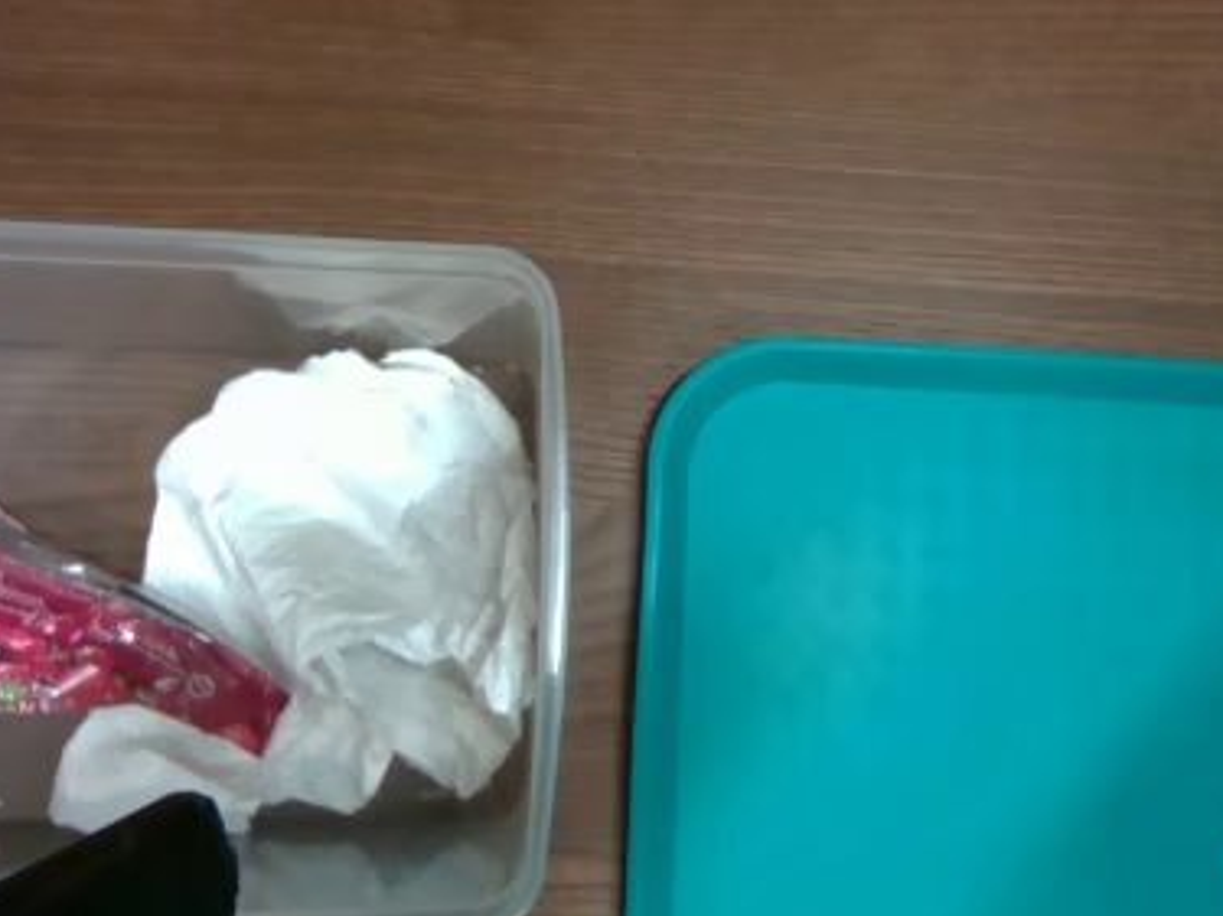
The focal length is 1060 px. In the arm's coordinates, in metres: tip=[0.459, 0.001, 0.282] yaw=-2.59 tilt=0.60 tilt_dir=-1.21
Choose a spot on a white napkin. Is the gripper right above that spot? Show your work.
White napkin: pixel (350, 572)
Where the gripper would land: (638, 683)
Offset right in the picture ≈ -0.094 m
Offset up in the picture ≈ 0.036 m
Picture right, in the arm's axes = (cos(yaw), sin(yaw)) = (cos(-2.59), sin(-2.59)) = (-0.852, -0.524)
Picture up, in the arm's axes = (-sin(yaw), cos(yaw)) = (0.524, -0.852)
Move = offset right × picture right + offset up × picture up = -0.094 × (-0.852, -0.524) + 0.036 × (0.524, -0.852) = (0.099, 0.019) m
New position = tip + move = (0.459, 0.001) + (0.099, 0.019) = (0.558, 0.020) m
Distance to move = √(0.099² + 0.019²) = 0.101 m
Lined up (within 0.02 m)? 0.101 ≥ 0.02, so no
